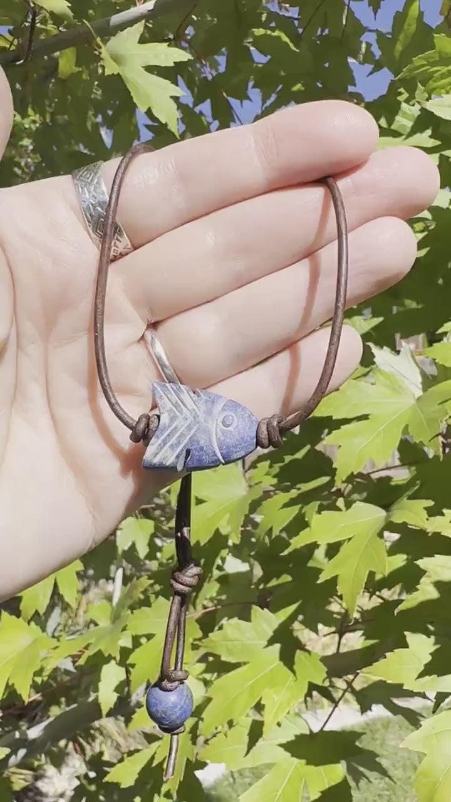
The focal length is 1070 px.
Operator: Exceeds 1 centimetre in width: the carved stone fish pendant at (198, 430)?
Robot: yep
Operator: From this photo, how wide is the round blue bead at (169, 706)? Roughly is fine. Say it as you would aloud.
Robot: one centimetre
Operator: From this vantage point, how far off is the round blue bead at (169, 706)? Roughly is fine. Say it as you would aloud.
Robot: twenty-four centimetres
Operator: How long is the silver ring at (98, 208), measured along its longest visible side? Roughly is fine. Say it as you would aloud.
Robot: two centimetres
